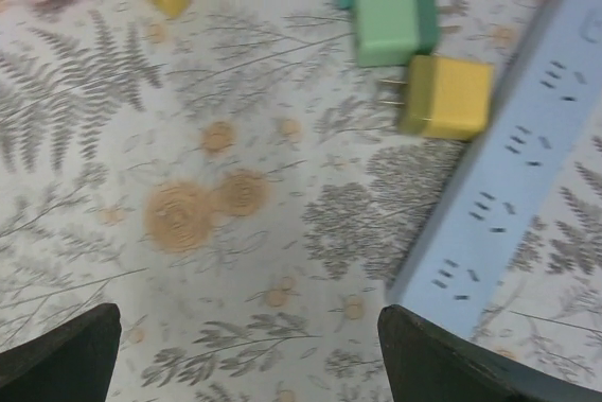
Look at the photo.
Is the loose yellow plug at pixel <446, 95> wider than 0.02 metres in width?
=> Yes.
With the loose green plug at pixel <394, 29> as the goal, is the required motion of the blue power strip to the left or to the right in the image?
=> left
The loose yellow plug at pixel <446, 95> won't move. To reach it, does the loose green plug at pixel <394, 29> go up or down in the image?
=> down
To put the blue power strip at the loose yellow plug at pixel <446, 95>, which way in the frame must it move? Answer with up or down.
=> up
